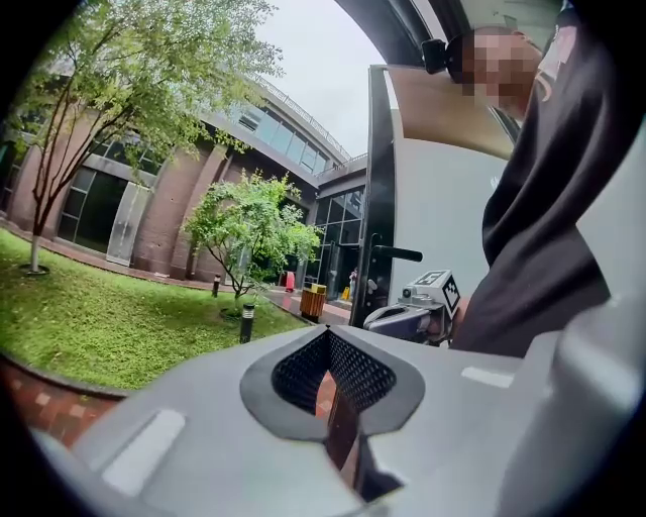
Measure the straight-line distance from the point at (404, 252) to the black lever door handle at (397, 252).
1.8 cm
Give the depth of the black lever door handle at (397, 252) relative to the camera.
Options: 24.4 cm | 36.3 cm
36.3 cm
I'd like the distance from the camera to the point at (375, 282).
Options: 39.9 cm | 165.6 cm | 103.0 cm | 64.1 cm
39.9 cm
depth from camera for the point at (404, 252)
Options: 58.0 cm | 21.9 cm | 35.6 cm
35.6 cm
